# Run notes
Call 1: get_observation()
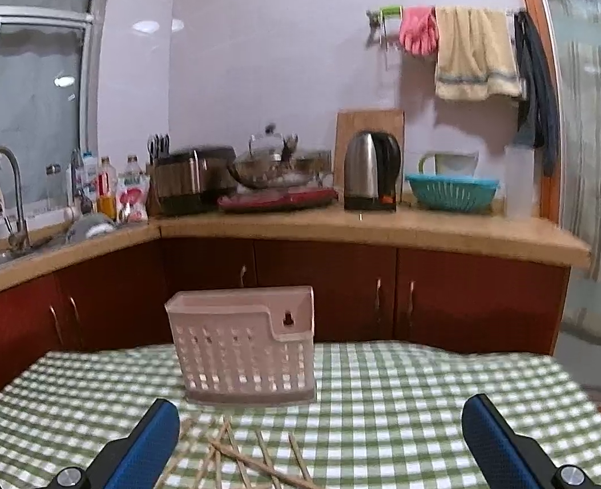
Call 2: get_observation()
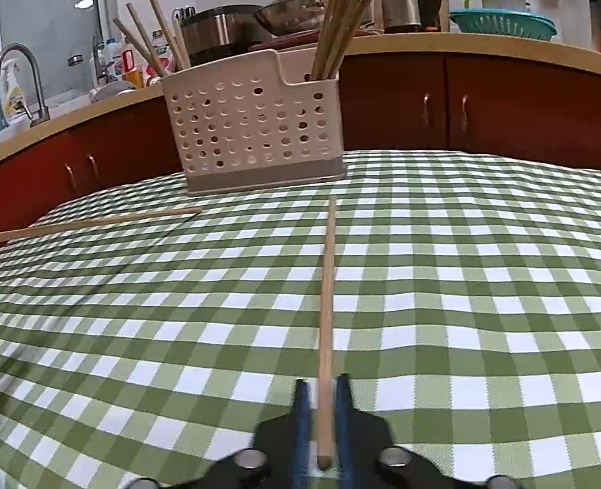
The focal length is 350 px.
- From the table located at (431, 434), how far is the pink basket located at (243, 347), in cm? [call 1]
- Straight line: 25.8 cm.
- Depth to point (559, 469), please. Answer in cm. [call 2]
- Looks like 7.4 cm.
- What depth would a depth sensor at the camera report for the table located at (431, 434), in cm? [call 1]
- About 35.6 cm from the camera.
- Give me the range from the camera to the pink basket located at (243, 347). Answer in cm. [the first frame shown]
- Roughly 41.7 cm.
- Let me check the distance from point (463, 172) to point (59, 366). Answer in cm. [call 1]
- Roughly 114.1 cm.
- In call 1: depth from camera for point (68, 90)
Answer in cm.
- Approximately 134.3 cm.
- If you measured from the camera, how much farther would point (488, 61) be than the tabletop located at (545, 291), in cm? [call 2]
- By about 33.9 cm.
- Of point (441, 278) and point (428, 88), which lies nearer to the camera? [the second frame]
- Point (441, 278) is closer.
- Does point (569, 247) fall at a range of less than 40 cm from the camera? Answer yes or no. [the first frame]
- no
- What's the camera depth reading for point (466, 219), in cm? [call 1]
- Point (466, 219) sits about 82.6 cm away.
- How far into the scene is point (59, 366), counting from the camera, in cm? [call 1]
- Looks like 54.6 cm.
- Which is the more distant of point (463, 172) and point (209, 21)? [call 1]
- Point (209, 21) is further.
